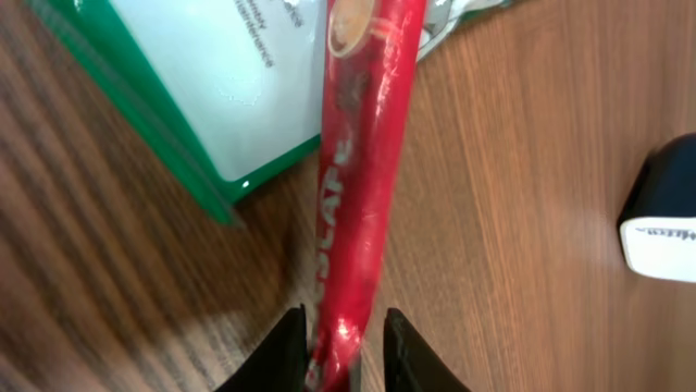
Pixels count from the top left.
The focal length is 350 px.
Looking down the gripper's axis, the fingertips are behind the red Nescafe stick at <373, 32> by 0.008 metres.
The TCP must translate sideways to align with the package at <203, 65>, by 0.030 metres to the left.
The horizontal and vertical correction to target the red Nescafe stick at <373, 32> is 0.006 metres to the right and 0.071 metres up.
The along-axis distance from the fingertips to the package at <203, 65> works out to 0.007 metres.
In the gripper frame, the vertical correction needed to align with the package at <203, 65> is 0.065 metres up.
